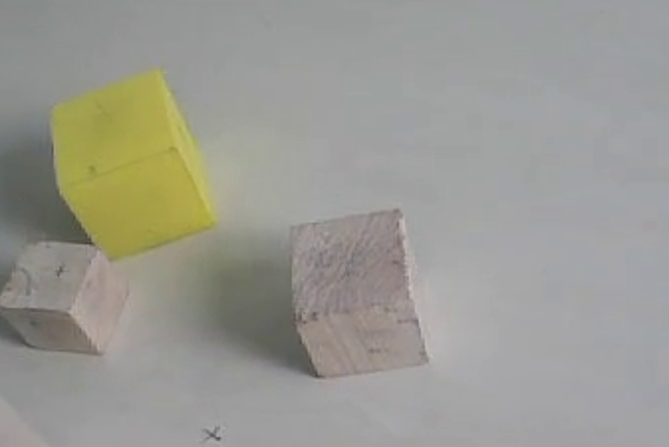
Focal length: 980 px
<question>Check this for me: is the smallest cube at (62, 298) wider than 11 cm?</question>
<answer>nope</answer>
<question>Where is the smallest cube at (62, 298) vertically in the frame compared to the yellow cube at (130, 159), up or down?</question>
<answer>down</answer>
